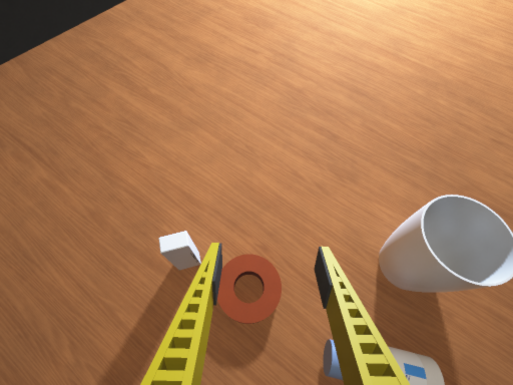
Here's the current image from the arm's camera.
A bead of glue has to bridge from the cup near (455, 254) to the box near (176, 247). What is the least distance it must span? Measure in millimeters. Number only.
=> 200
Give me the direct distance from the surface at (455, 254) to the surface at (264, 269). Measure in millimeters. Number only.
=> 204
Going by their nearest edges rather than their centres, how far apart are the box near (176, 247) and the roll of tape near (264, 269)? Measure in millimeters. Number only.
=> 27
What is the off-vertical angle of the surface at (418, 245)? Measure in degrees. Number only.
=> 1
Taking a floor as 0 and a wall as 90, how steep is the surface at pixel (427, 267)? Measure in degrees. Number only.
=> 89
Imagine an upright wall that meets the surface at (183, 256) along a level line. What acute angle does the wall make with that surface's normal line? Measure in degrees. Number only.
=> 90
